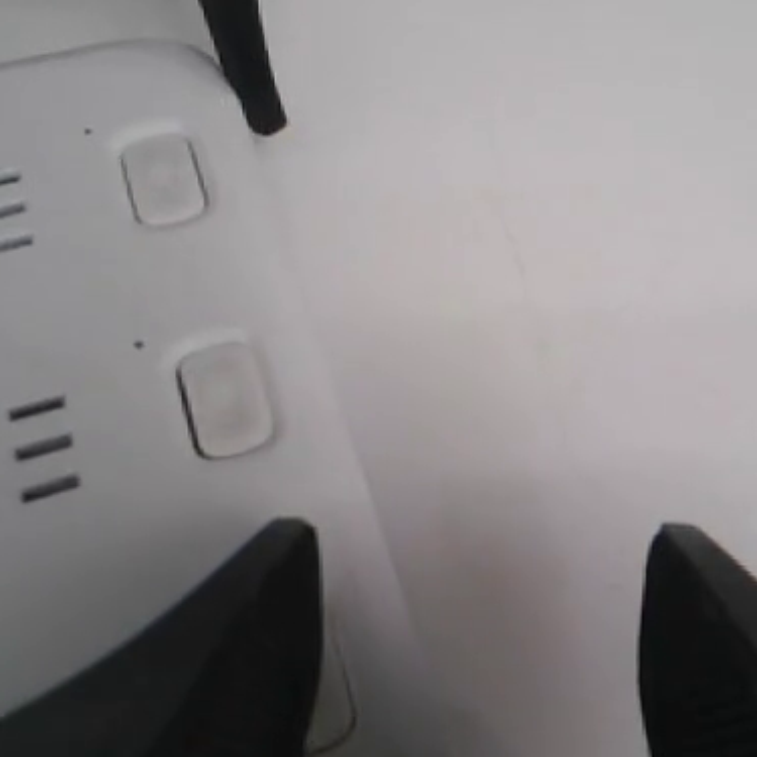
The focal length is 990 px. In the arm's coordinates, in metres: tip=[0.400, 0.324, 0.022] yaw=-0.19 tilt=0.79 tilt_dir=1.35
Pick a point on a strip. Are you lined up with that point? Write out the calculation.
Strip: at (11, 330)
Where the gripper would land if lowered vertically: (466, 687)
Offset right in the picture: about -0.068 m
Offset up in the picture: about 0.045 m
Picture right, in the arm's axes = (cos(yaw), sin(yaw)) = (cos(-0.19), sin(-0.19)) = (0.982, -0.189)
Picture up, in the arm's axes = (-sin(yaw), cos(yaw)) = (0.189, 0.982)
Move = offset right * picture right + offset up * picture up = -0.068 * (0.982, -0.189) + 0.045 * (0.189, 0.982) = (-0.058, 0.057) m
Goal = tip + move = (0.400, 0.324) + (-0.058, 0.057) = (0.342, 0.381) m
Distance to move = sqrt((-0.058)^2 + 0.057^2) = 0.081 m
Lined up (within 0.02 m)? 0.081 >= 0.02, so no
